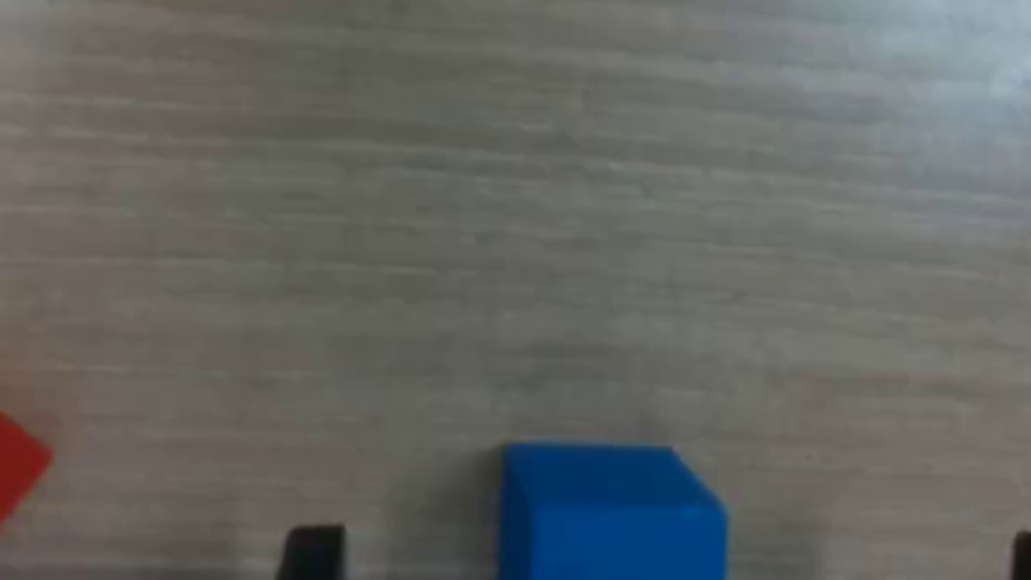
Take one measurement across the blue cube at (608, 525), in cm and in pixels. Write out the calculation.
Actual span ≈ 3.1 cm
Endpoints: (502, 525), (726, 525)
Apparent span = 726 − 502 = 224 px
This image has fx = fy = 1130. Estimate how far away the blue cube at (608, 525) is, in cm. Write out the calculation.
Depth = focal length × actual span ÷ apparent span = 1130 × 3.1 ÷ 224 = 15.6 cm
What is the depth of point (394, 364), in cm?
16.8
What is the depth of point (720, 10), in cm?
16.9
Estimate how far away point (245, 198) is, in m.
0.165
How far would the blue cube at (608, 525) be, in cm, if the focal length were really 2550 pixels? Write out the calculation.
Depth = focal length × actual span ÷ apparent span = 2550 × 3.1 ÷ 224 = 35.3 cm
